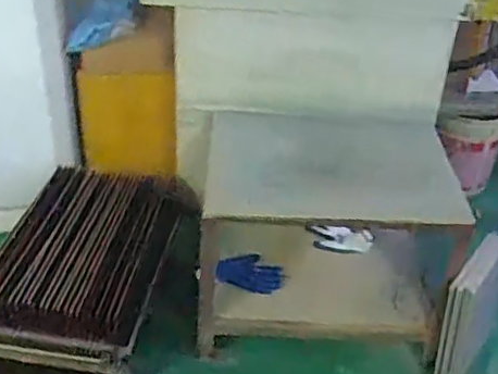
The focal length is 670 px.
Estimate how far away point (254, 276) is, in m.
1.75
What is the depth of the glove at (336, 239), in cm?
180.6
